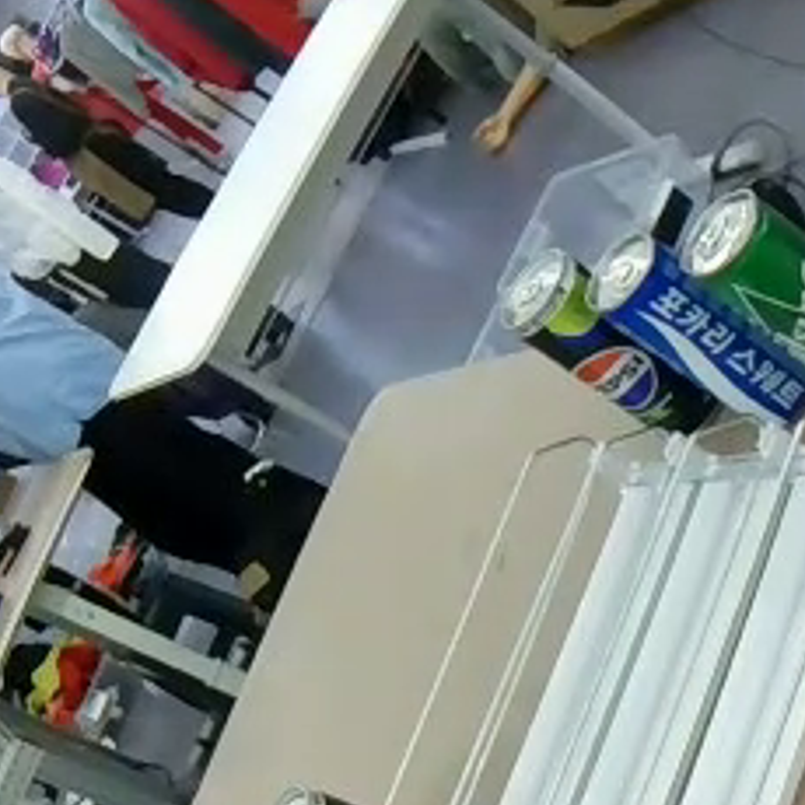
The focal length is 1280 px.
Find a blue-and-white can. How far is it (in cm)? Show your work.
Location: (642, 292)
Edge pixels: (603, 259), (802, 413)
Apparent size = √((802 − 603)² + (413 − 259)²) = 252 px
Actual size ≈ 13.6 cm
Depth = focal length × actual size ÷ apparent size = 1280 × 13.6 ÷ 252 = 69.1 cm
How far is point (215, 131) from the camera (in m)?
4.159
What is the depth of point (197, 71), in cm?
373.9
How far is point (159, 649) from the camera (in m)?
2.663
